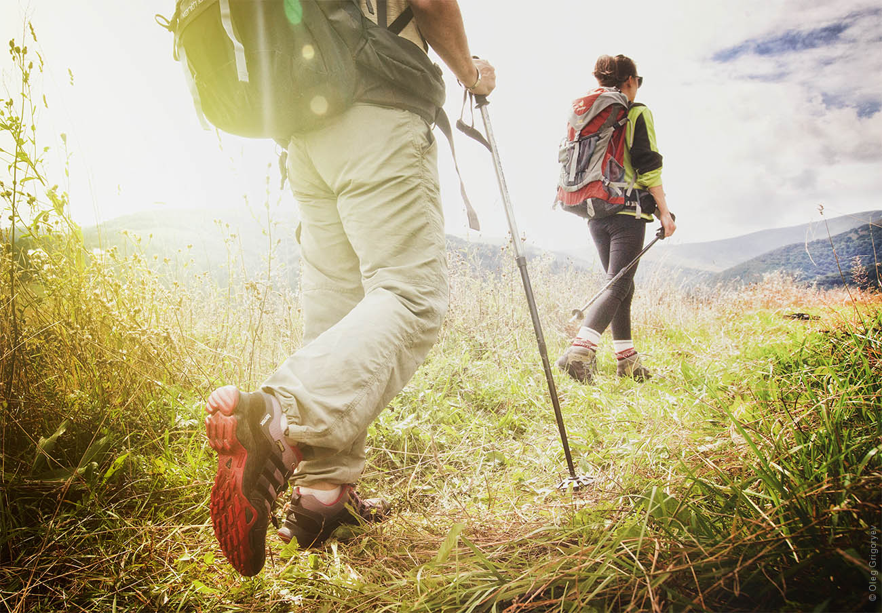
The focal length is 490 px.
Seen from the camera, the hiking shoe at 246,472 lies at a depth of 77.2 cm.
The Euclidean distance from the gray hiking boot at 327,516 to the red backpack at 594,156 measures 167.2 cm.
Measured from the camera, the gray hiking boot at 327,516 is 97.6 cm away.
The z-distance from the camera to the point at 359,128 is 93.3 cm.
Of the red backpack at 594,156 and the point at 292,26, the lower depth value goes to the point at 292,26.
